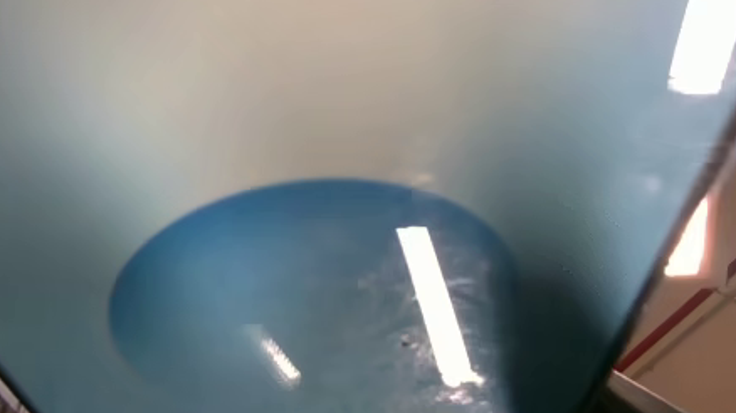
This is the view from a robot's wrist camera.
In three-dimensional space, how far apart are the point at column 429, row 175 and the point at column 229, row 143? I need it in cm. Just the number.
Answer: 2.7
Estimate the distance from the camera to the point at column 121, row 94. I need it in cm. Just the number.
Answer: 6.3
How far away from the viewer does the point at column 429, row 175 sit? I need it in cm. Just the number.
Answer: 7.3
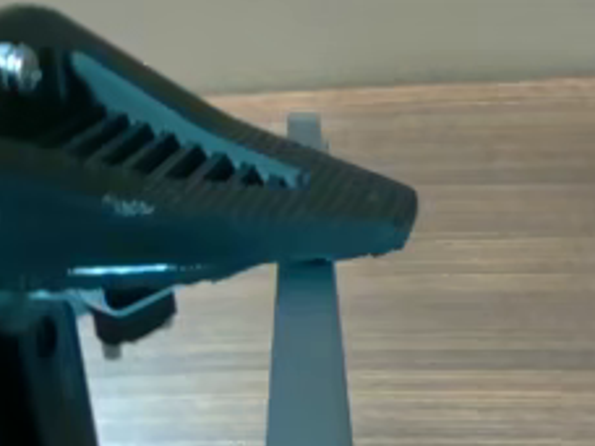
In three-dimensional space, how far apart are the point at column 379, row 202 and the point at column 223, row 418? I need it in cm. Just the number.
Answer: 38.7
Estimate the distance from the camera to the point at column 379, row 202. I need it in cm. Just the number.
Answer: 11.9
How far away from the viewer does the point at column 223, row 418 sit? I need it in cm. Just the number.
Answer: 48.4
